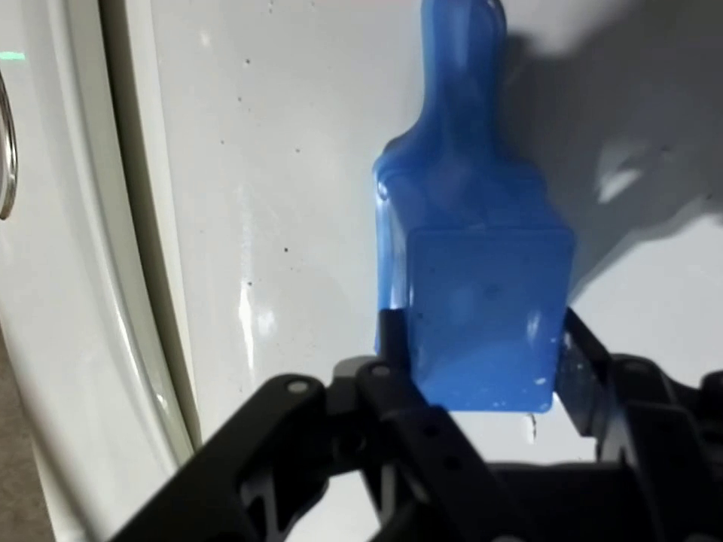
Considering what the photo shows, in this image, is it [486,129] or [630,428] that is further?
[486,129]

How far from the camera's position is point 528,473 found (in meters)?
0.094

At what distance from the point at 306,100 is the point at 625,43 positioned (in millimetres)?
100

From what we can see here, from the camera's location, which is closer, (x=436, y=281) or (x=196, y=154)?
(x=436, y=281)

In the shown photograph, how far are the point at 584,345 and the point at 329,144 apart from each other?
9.8cm

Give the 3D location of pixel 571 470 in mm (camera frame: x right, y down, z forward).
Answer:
(36, 35, 95)

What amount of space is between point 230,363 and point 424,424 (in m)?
0.127

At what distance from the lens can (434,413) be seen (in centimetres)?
10.1

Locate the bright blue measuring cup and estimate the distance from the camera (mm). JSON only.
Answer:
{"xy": [488, 301], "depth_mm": 147}

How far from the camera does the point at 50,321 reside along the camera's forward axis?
10.39 inches

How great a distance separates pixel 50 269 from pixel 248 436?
18.8 centimetres

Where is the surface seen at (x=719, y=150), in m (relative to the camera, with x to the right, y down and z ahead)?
(0.119, -0.040, 0.180)

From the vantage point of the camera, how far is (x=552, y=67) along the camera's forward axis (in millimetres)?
171

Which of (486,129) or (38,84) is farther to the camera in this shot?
(38,84)

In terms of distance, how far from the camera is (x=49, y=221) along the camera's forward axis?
0.236 metres

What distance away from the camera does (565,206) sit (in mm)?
187

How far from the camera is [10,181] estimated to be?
0.785ft

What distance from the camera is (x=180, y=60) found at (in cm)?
17.0
